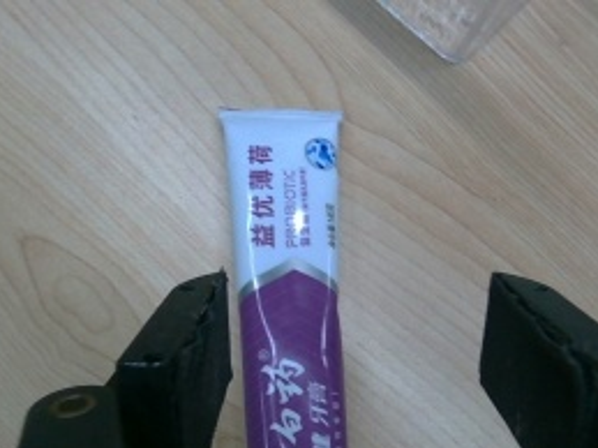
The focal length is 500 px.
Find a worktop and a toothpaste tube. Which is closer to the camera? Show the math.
Worktop: pixel (1, 174), depth ≈ 18.0 cm
Toothpaste tube: pixel (289, 347), depth ≈ 15.6 cm
Compare the depths: 15.6 < 18.0
Answer: toothpaste tube
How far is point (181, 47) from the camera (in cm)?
19.8
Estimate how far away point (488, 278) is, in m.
0.190
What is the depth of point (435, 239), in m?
0.191
